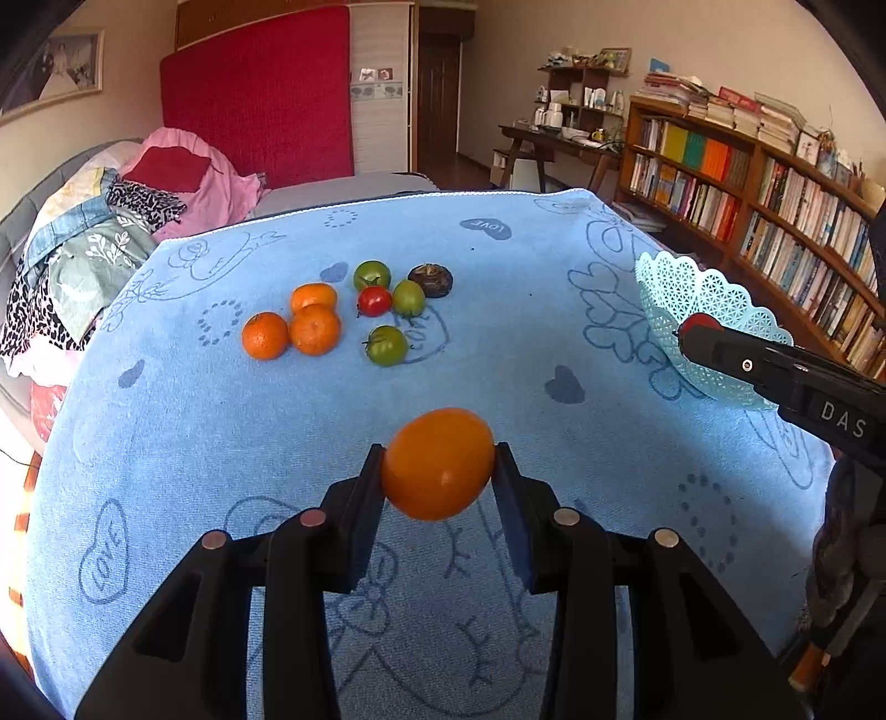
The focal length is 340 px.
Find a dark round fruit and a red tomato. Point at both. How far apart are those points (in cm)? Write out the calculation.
Dark round fruit: pixel (435, 278), depth ≈ 30.3 cm
Red tomato: pixel (374, 301), depth ≈ 27.8 cm
Difference in the image plane ≈ 5.7 cm
Depth difference = 30.3 − 27.8 = 2.5 cm
Total distance = √(difference in the image plane² + depth difference²) = √(5.7² + 2.5²) = 6.2 cm
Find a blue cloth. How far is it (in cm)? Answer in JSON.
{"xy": [176, 438], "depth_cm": 18.6}
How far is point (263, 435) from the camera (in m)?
0.200
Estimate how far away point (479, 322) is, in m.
0.292
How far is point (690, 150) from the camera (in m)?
1.044
